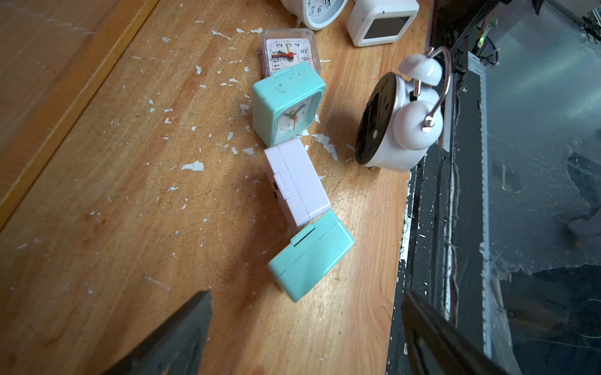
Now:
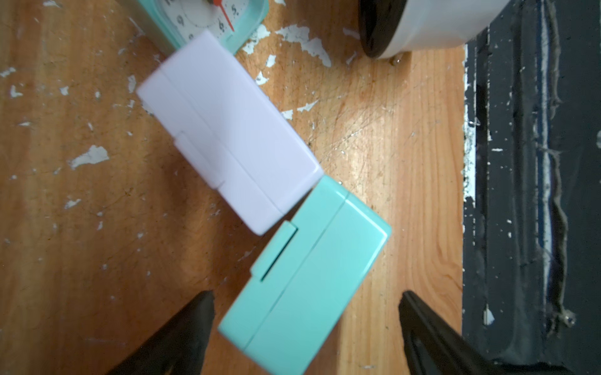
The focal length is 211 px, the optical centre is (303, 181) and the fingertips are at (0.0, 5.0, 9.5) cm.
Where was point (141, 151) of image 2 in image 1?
[223, 172]
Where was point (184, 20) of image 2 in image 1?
[278, 121]
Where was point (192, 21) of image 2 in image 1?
[279, 122]
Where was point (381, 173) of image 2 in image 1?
[353, 228]
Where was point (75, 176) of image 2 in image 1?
[181, 174]
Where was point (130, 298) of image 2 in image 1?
[184, 258]
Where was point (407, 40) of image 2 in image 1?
[377, 162]
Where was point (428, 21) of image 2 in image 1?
[387, 156]
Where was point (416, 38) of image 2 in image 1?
[381, 162]
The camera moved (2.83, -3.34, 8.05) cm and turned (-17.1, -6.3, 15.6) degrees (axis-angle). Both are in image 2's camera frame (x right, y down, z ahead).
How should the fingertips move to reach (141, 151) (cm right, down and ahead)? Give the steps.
Same point in image 1: (223, 172)
Lens distortion: small
Corrected for the turn = (223, 172) rotated by (17.1, 6.3, -15.6) degrees = (238, 128)
Shift in x = 238 − 141 = 97 px
Pixels from centre = 238 − 303 = -65 px
Depth = (focal length × move right − pixels from centre × move ahead) ÷ shift = (211 × 2.83 − (-65) × 8.05) ÷ 97 = (597.13 − (-523.25)) ÷ 97 = 1120.38 ÷ 97 = 11.6 cm
Right of the camera = (x − centre x) × depth ÷ focal length = (141 − 303) × 11.6 ÷ 211 = -8.9 cm
Down from the camera = (y − centre y) × depth ÷ focal length = (151 − 181) × 11.6 ÷ 211 = -1.6 cm
From the fingertips = (right, down, depth) − fingertips = (-8.9, -1.6, 11.6) − (0.0, 5.0, 9.5) = (-8.9, -6.6, 2.1) cm
Between the fingers? no
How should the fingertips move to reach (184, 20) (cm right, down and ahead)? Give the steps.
Same point in image 1: (278, 121)
Lens distortion: small
Corrected for the turn = (278, 121) rotated by (17.1, 6.3, -15.6) degrees = (273, 54)
Shift in x = 273 − 184 = 89 px
Pixels from centre = 273 − 303 = -30 px
Depth = (focal length × move right − pixels from centre × move ahead) ÷ shift = (211 × 2.83 − (-30) × 8.05) ÷ 89 = (597.13 − (-241.5)) ÷ 89 = 838.63 ÷ 89 = 9.4 cm
Right of the camera ≈ -5.4 cm
Down from the camera ≈ -6.8 cm
From the fingertips = (right, down, depth) − fingertips = (-5.4, -6.8, 9.4) − (0.0, 5.0, 9.5) = (-5.4, -11.8, -0.1) cm
Between the fingers? no
